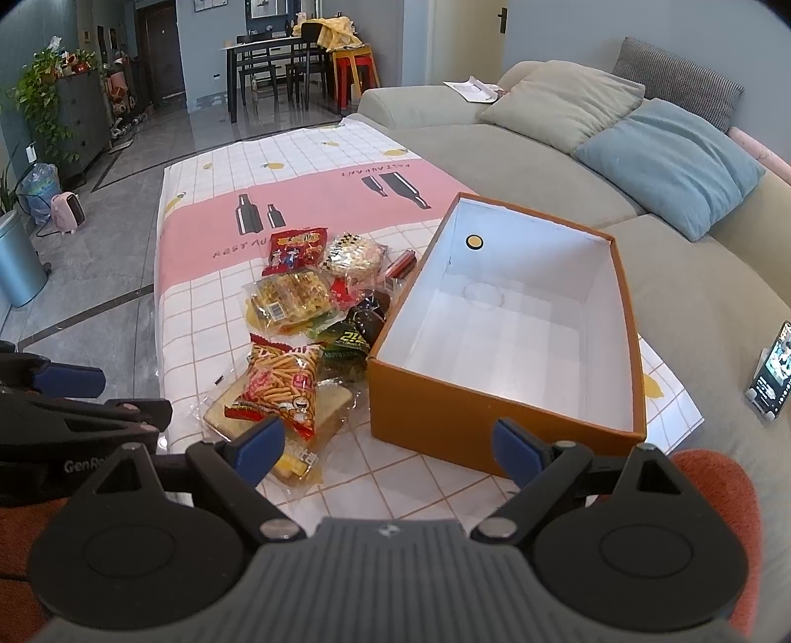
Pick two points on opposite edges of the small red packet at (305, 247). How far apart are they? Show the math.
True span ≈ 8.0 cm
Endpoints: (270, 254), (326, 244)
Span in the image = √((326 - 270)² + (254 - 244)²) = 57 px
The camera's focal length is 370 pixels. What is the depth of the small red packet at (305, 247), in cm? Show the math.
Depth = focal length × true span / span in the image = 370 × 8.0 / 57 = 51.9 cm
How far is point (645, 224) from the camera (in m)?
0.657
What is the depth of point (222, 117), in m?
2.872
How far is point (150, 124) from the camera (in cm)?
316.4
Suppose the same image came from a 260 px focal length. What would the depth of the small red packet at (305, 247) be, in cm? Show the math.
Depth = focal length × true span / span in the image = 260 × 8.0 / 57 = 36.5 cm
